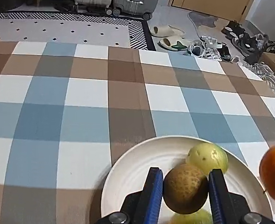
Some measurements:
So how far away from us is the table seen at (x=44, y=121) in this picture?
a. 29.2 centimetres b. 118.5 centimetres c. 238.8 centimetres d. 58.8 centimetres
a. 29.2 centimetres

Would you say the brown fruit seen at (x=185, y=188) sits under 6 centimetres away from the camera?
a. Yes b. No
b. No

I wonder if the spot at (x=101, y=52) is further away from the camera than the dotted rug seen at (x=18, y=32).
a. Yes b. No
b. No

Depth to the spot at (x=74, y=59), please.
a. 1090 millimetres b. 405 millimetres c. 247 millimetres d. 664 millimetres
b. 405 millimetres

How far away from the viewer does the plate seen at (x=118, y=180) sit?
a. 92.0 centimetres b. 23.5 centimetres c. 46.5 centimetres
b. 23.5 centimetres

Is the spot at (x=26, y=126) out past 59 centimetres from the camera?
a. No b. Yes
a. No

